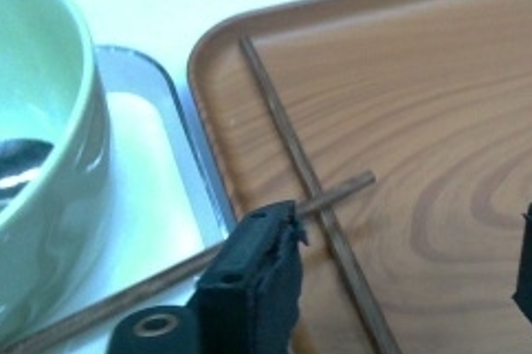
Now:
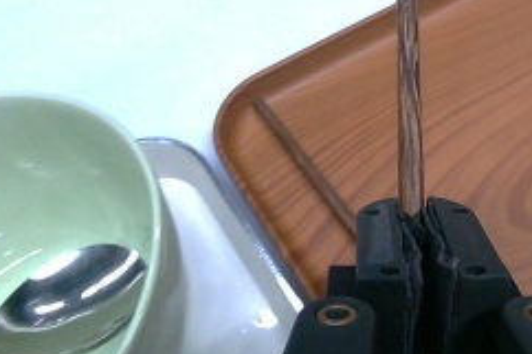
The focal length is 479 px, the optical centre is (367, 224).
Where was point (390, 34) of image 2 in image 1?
[395, 6]
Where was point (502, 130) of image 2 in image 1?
[486, 123]
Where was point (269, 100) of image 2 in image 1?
[257, 41]
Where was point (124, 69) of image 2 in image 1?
out of view
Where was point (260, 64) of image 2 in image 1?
[258, 7]
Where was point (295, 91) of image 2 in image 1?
[286, 39]
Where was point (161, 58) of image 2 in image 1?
out of view
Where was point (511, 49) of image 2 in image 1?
[514, 48]
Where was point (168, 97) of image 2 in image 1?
[154, 18]
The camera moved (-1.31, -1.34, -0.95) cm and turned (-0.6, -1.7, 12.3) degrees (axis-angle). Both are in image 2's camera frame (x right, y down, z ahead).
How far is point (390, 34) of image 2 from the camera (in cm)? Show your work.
Same point in image 1: (395, 6)
Lens distortion: small
Corrected for the turn = (395, 6) rotated by (0.6, 1.7, -12.3) degrees = (361, -3)
Parallax in y = -3 − 34 = -37 px
Pixels from centre = -3 − 224 = -227 px
Depth = (focal length × move down − pixels from centre × move ahead) / parallax = (479 × (-1.34) − (-227) × (-0.95)) / (-37) = (-641.86 − 215.65) / (-37) = -857.51 / (-37) = 23.2 cm
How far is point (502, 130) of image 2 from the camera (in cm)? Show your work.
Same point in image 1: (486, 123)
Lens distortion: small
Corrected for the turn = (486, 123) rotated by (0.6, 1.7, -12.3) degrees = (476, 92)
Parallax in y = 92 − 130 = -38 px
Pixels from centre = 92 − 224 = -132 px
Depth = (focal length × move down − pixels from centre × move ahead) / parallax = (479 × (-1.34) − (-132) × (-0.95)) / (-38) = (-641.86 − 125.4) / (-38) = -767.26 / (-38) = 20.2 cm
